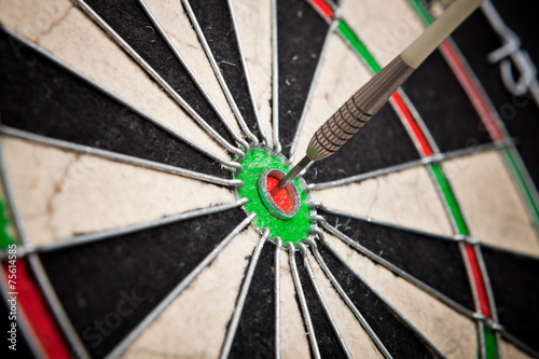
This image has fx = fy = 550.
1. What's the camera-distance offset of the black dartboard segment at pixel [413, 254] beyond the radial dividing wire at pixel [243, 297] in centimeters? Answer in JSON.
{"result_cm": 4.6}
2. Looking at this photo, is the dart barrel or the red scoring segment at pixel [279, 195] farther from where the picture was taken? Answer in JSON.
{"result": "red scoring segment"}
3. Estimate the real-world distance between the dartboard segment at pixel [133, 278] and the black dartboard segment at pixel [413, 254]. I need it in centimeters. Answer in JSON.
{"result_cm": 10.7}
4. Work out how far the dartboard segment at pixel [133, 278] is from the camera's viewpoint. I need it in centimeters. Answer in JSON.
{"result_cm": 14.4}
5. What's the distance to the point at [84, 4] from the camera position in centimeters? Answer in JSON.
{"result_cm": 15.9}
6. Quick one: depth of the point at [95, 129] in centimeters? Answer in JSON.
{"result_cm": 15.1}
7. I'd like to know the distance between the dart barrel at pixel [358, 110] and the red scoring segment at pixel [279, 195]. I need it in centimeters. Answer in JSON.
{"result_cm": 4.2}
